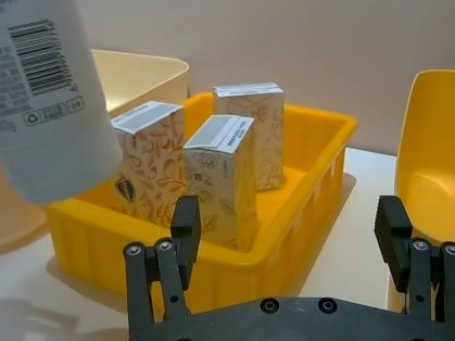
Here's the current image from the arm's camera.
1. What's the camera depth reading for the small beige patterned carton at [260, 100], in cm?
38.4 centimeters.
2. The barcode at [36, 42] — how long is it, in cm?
2.6 centimeters.
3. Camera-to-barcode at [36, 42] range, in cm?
15.6 centimeters.
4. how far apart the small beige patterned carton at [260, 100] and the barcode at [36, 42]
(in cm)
24.3 centimeters.
